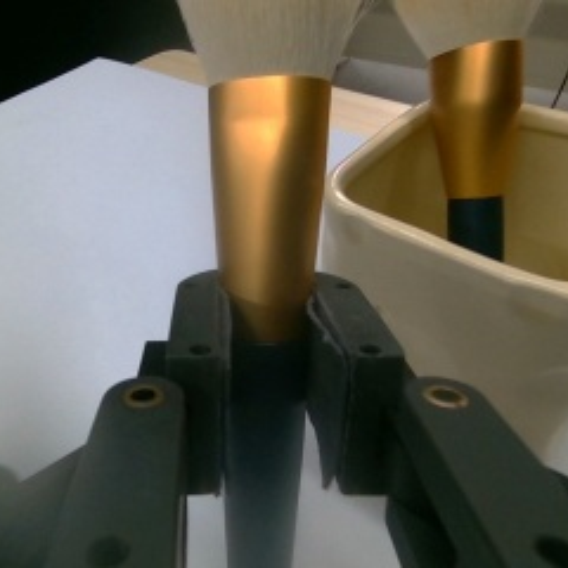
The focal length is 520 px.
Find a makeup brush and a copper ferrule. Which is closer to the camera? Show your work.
Makeup brush: pixel (467, 31), depth: about 14.8 cm
Copper ferrule: pixel (268, 110), depth: about 7.8 cm
Comparison: 7.8 < 14.8
Closer: copper ferrule
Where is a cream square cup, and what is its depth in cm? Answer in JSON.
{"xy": [507, 325], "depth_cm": 12.1}
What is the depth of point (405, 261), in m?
0.13
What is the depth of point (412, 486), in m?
0.07
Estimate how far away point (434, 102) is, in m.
0.17
